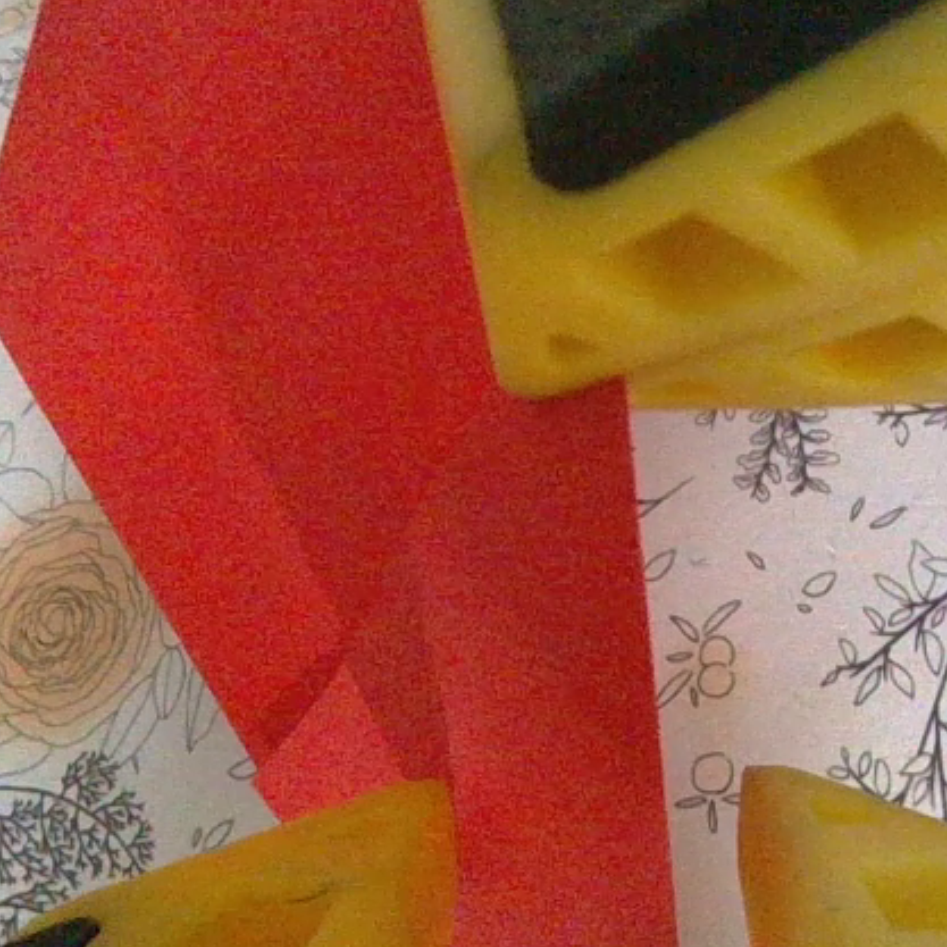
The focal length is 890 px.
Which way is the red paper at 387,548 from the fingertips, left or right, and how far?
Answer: 0.031 m left
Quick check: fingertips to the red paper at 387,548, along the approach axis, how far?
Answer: 0.048 m
